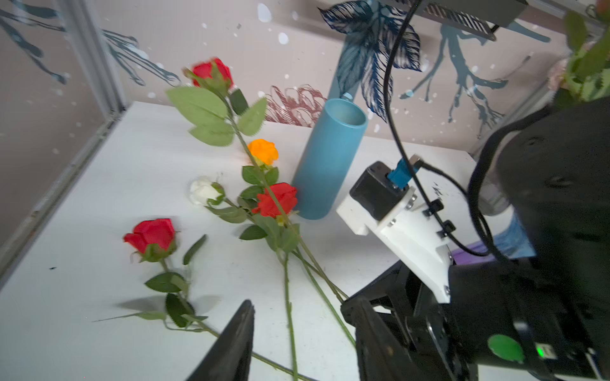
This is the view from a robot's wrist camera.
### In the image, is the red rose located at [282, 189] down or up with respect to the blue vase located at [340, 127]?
Down

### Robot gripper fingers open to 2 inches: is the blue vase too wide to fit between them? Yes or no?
Yes

